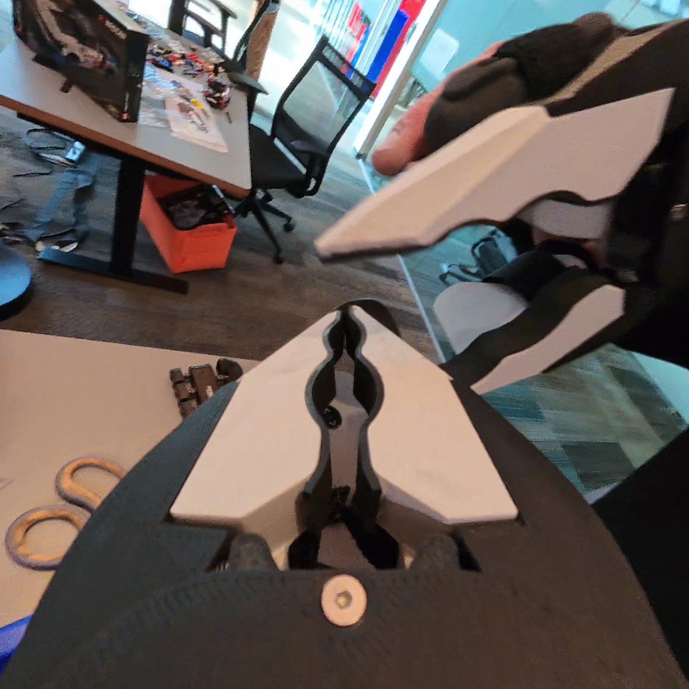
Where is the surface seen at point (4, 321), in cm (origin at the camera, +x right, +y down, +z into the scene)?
(-119.8, -7.8, 128.5)

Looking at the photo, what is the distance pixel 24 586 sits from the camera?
253 millimetres

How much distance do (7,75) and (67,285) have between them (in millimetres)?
706

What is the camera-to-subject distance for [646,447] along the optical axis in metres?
3.188

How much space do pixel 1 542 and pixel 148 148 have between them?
1265 millimetres

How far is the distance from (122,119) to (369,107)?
14.418 ft

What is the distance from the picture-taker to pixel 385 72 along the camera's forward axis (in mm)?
4328

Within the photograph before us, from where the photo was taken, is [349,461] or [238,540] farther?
[349,461]

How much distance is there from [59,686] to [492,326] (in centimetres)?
15.4

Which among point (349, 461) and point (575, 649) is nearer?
point (575, 649)

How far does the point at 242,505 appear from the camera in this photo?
0.065m

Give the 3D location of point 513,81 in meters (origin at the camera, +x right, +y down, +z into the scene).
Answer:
(0.049, -0.076, 0.105)

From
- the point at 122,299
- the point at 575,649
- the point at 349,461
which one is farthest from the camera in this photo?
the point at 122,299

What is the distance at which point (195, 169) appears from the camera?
1.245 m

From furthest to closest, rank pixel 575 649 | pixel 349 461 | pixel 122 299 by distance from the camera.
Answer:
pixel 122 299 → pixel 349 461 → pixel 575 649

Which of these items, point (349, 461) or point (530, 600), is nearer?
point (530, 600)

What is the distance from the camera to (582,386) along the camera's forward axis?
10.876 feet

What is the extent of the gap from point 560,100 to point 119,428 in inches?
15.52

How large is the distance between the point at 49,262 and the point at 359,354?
189.5cm

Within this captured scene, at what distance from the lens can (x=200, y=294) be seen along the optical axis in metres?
1.806

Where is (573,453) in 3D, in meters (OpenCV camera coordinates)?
(1.648, 0.784, 2.571)

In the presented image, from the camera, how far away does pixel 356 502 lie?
40.6cm

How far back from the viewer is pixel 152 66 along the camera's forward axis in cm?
146.4
